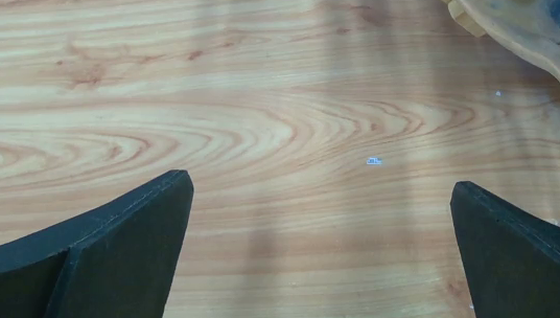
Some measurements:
Find which of the point at 68,6 and the point at 339,59 lies farther from the camera.
the point at 68,6
i need the depth for the point at 439,129
Round it. Spell it out.
twenty-four centimetres
Judging from the image, how far is the point at 342,139 from the point at 339,59? Round it. Spell it out.
six centimetres
Is the point at 342,139 less than 10 centimetres from the camera? True or false?
false
Find the depth of the point at 190,120. Round it. Spell it out.
twenty-seven centimetres
i need the depth for the point at 160,96
Round it. Spell it out.
twenty-eight centimetres
What's the distance from my viewpoint to the point at 91,175? Round it. Spell it out.
twenty-six centimetres
